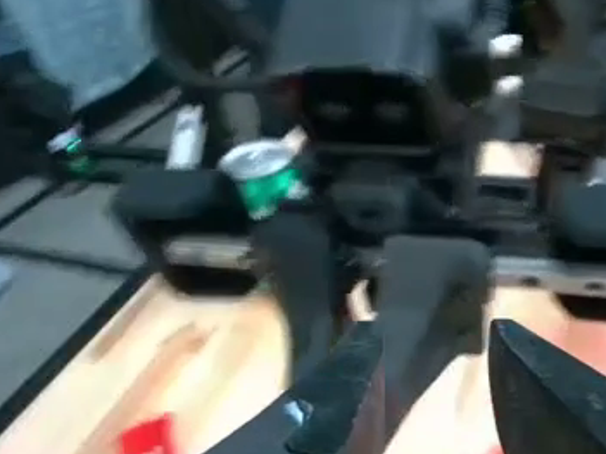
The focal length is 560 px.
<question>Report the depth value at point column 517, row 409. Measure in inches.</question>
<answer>3 inches</answer>
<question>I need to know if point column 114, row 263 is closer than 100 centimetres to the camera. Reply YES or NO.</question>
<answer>NO</answer>
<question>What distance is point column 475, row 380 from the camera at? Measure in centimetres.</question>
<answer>39 centimetres</answer>
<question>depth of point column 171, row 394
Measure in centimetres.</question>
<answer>43 centimetres</answer>
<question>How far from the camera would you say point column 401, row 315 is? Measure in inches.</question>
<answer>6 inches</answer>
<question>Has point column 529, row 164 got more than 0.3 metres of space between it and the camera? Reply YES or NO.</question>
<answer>YES</answer>
